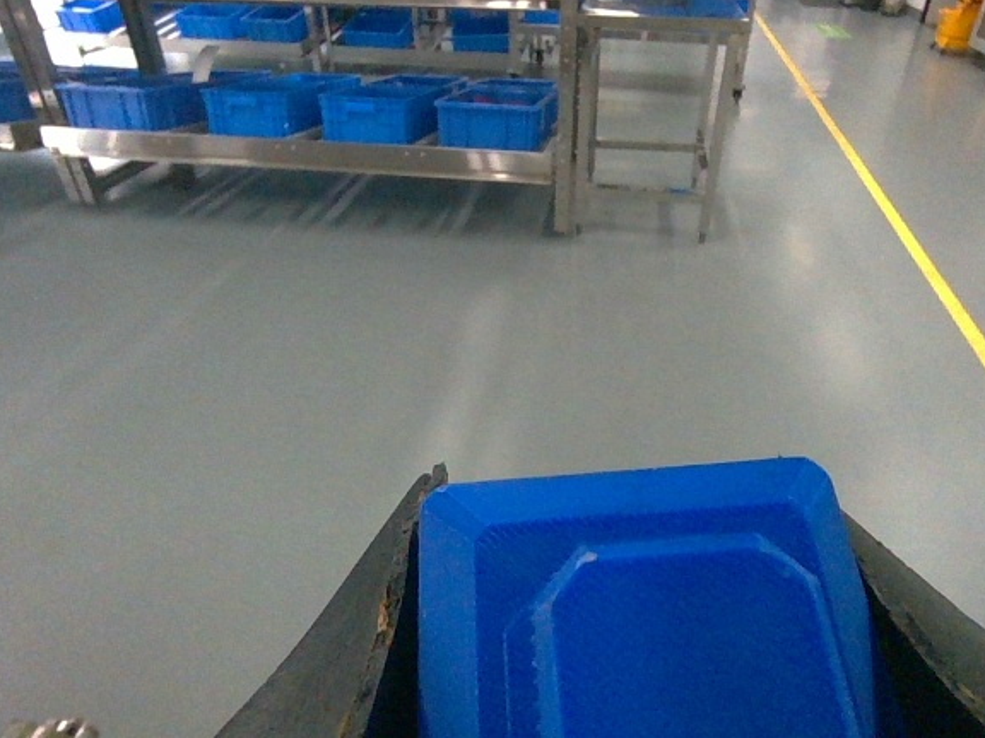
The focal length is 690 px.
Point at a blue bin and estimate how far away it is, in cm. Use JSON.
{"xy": [672, 602], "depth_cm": 6.4}
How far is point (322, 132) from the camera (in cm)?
253.6
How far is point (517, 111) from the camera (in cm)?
225.8
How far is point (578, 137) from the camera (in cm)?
243.7
